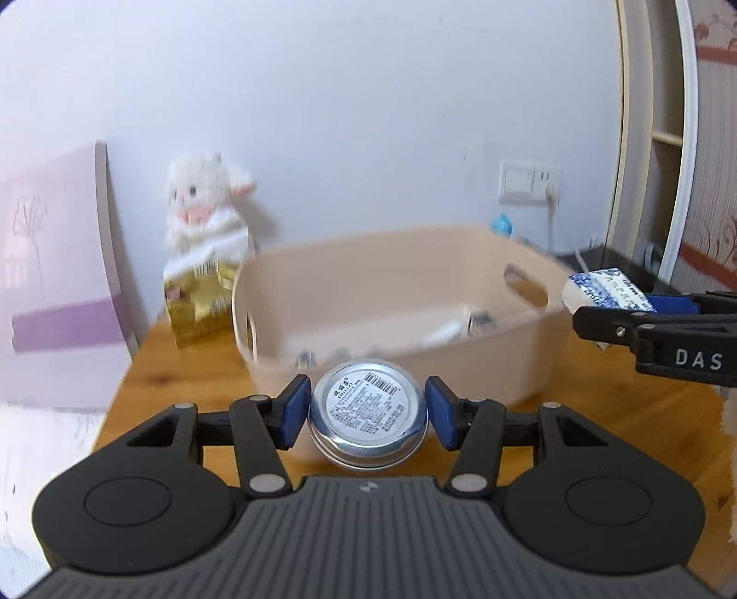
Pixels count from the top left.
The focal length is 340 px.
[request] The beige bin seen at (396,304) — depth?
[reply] 42.1cm.
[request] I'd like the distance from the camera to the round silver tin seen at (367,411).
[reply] 13.0cm.
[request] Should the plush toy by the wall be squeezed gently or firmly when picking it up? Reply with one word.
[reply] Gently
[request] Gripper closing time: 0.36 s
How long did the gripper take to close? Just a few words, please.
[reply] 0.36 s
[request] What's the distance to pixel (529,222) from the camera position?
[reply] 71.1cm.
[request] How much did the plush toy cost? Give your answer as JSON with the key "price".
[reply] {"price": "can't tell from the photo"}
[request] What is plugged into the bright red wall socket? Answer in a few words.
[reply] The socket is white, not red.
